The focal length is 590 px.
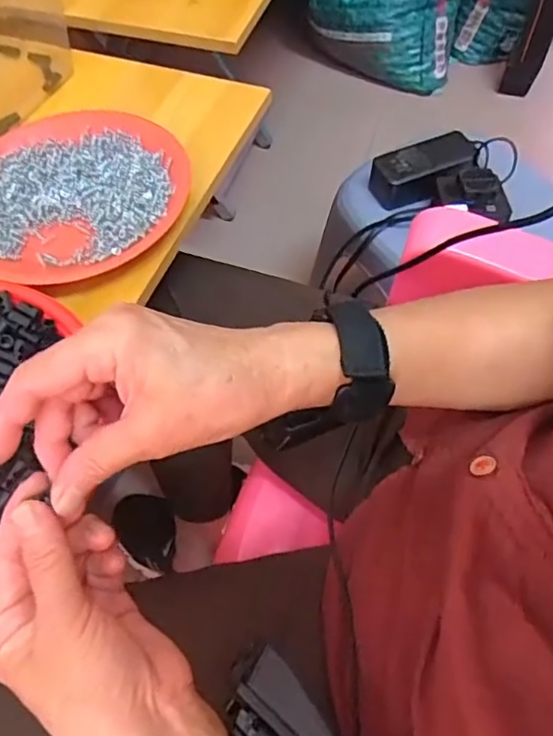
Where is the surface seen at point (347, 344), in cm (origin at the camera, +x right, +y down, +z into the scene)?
(3.5, -1.3, 28.8)

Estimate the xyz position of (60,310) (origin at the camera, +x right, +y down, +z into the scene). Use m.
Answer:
(-0.151, -0.041, 0.402)

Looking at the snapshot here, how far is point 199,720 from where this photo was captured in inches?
10.47

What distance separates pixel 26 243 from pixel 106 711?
348 millimetres

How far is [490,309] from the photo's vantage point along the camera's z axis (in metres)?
0.32

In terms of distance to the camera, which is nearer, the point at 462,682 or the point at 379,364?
the point at 462,682

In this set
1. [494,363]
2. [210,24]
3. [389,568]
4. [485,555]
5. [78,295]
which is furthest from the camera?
[210,24]

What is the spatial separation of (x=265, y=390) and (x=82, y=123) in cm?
37.1

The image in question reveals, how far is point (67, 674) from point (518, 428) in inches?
9.69

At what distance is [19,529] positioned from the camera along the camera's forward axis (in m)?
0.27

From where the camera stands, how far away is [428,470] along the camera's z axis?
357 mm

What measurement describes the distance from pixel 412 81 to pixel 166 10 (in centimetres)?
58.0

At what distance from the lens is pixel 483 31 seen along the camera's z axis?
1325 millimetres

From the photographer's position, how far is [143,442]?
0.26m

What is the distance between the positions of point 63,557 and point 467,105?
1373 millimetres

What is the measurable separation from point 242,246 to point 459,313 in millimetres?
901

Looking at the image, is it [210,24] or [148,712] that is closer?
[148,712]

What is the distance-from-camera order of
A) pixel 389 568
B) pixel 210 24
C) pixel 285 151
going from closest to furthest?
pixel 389 568 < pixel 210 24 < pixel 285 151

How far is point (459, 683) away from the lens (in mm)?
242

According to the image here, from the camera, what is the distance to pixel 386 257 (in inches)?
28.71

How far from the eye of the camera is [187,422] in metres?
0.26

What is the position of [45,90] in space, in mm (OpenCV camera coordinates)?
(-233, -281, 560)

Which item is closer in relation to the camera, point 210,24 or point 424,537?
point 424,537
